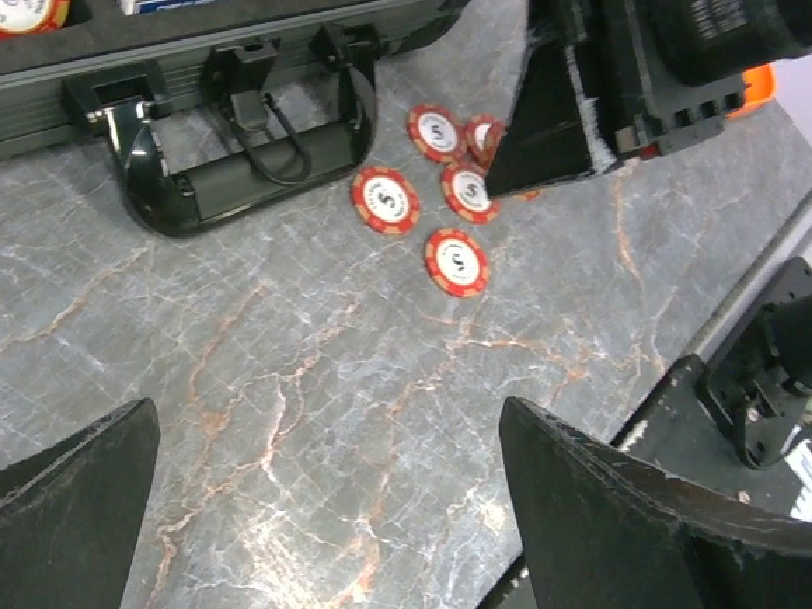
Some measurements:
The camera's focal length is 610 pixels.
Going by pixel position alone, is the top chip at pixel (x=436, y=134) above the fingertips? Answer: Yes.
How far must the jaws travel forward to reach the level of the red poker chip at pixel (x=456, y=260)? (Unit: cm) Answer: 15.9 cm.
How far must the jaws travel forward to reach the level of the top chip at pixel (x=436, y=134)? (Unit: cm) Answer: 23.4 cm.
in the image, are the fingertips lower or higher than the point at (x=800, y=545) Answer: Higher.
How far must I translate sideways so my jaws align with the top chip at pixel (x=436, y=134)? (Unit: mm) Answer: Right: 62 mm.
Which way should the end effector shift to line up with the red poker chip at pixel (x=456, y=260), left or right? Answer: Right.
